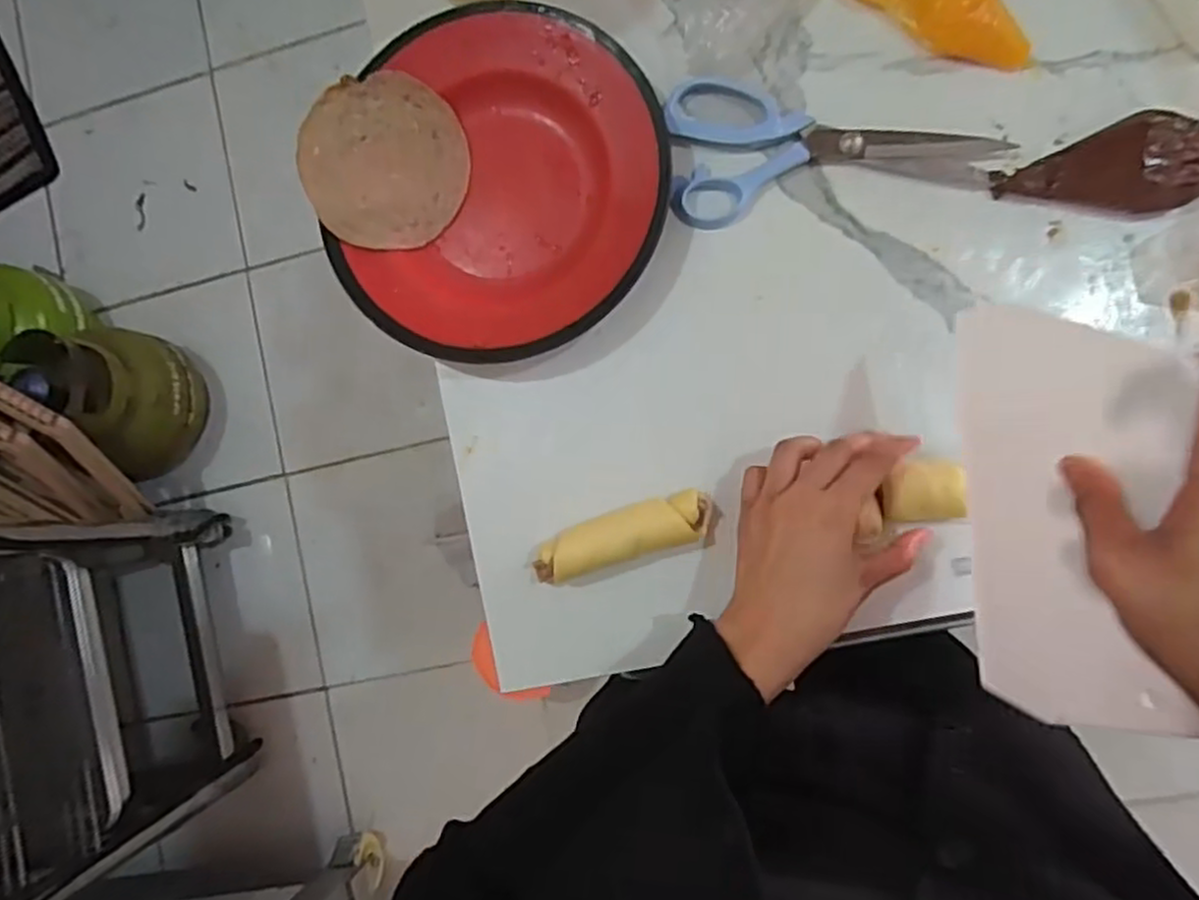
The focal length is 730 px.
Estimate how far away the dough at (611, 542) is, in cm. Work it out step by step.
Opposite edges: (531, 564), (712, 508)
Actual size across the line of sight ~ 11.4 cm
Size in the image = sqrt((712 - 531)**2 + (564 - 508)**2) = 189 px
Depth = focal length * actual size / size in the image = 730 * 11.4 / 189 = 44.0 cm
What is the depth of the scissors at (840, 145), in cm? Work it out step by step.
Opposite edges: (686, 176), (1009, 151)
Actual size across the line of sight ~ 19.1 cm
Size in the image = sqrt((1009 - 686)**2 + (176 - 151)**2) = 324 px
Depth = focal length * actual size / size in the image = 730 * 19.1 / 324 = 43.0 cm
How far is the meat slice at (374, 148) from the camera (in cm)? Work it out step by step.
Opposite edges: (386, 69), (386, 250)
Actual size across the line of sight ~ 11.3 cm
Size in the image = 250 - 69 = 181 px
Depth = focal length * actual size / size in the image = 730 * 11.3 / 181 = 45.6 cm
